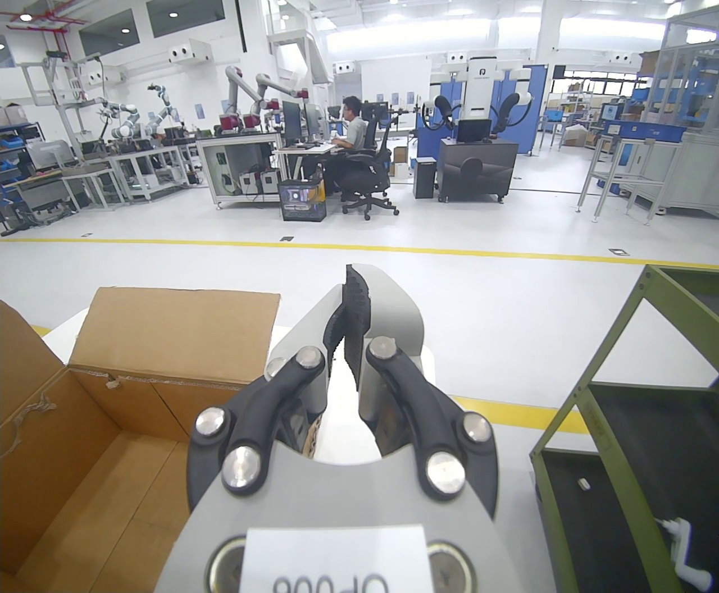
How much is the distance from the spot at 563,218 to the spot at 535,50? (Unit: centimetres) 460.6 centimetres
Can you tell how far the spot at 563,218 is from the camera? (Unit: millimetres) 2683 millimetres
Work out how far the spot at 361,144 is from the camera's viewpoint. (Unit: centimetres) 317.2 centimetres
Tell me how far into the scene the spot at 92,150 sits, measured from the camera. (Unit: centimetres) 392.0 centimetres
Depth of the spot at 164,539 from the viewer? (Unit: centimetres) 30.6 centimetres
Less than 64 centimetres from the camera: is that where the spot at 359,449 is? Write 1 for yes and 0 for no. 1
